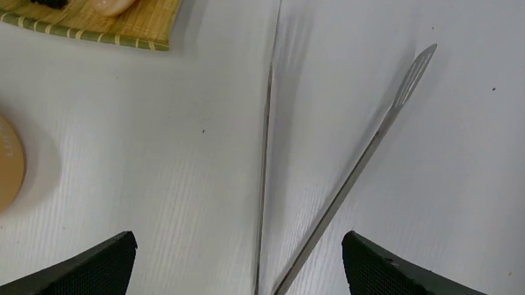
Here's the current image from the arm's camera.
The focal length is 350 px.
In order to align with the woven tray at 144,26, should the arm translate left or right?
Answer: Left
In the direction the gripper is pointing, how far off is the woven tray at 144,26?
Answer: 21.0 centimetres
